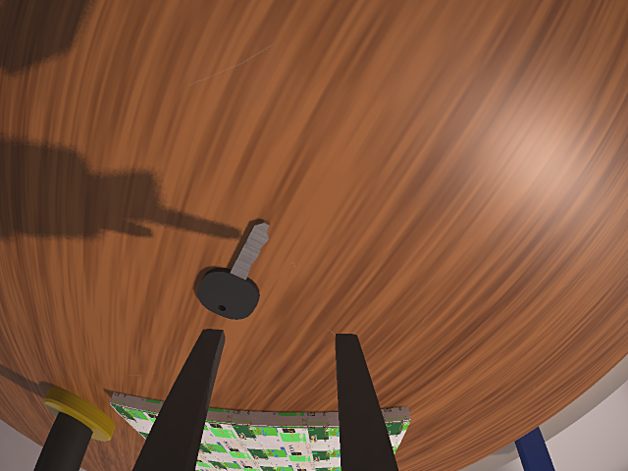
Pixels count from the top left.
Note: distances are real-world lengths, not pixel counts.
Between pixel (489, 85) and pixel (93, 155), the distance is 156 mm.
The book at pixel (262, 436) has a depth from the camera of 204 mm.
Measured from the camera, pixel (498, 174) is 108 mm away.
